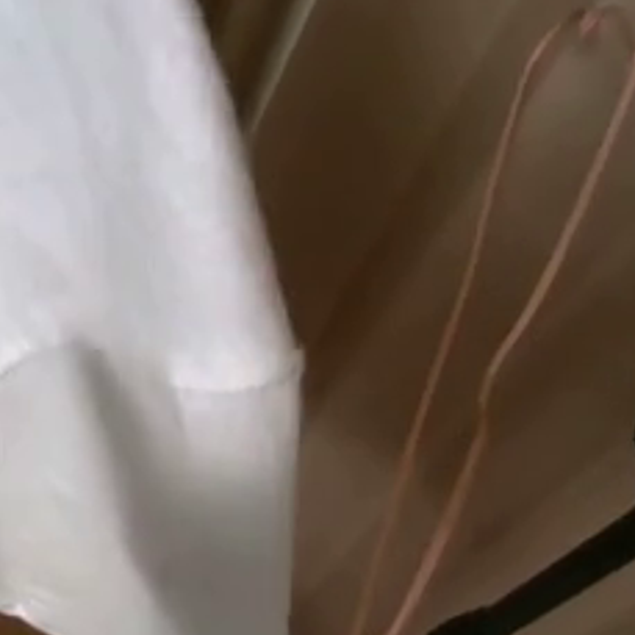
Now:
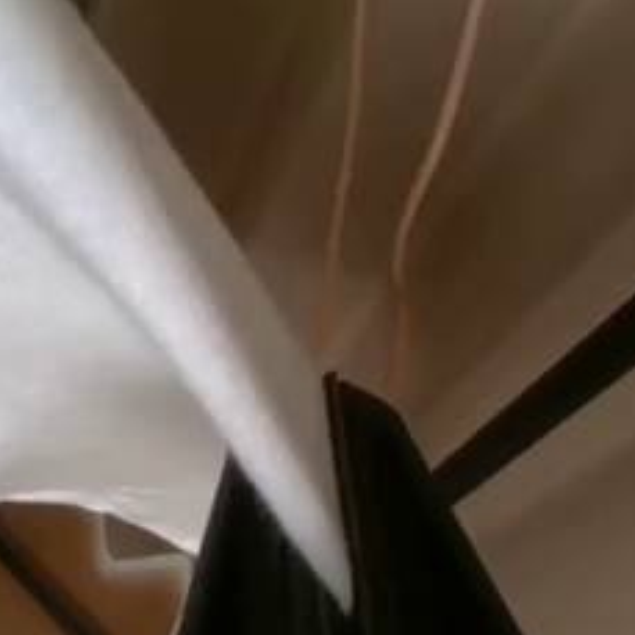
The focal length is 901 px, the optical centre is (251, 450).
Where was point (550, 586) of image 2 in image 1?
out of view
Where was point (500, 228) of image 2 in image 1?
[581, 373]
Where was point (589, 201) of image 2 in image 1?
out of view
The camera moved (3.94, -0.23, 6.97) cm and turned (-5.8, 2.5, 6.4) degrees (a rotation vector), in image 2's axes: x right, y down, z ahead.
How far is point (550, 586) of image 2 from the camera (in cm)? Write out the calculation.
Match in image 1: out of view, so can't triangulate
Depth ≈ 79.8 cm
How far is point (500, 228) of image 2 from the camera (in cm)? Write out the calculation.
Match in image 1: (581, 373)
Lens distortion: small
Without the rotation = (581, 373) rotated by (5.8, -2.5, -6.4) degrees = (526, 248)
Disparity in x = 526 - 500 = 26 px
Pixels from centre = 526 - 251 = 275 px
Depth = (focal length × move right - pixels from centre × move ahead) / disparity = (901 × 3.94 - 275 × 6.97) / 26 = (3549.94 - 1916.75) / 26 = 1633.19 / 26 = 62.8 cm
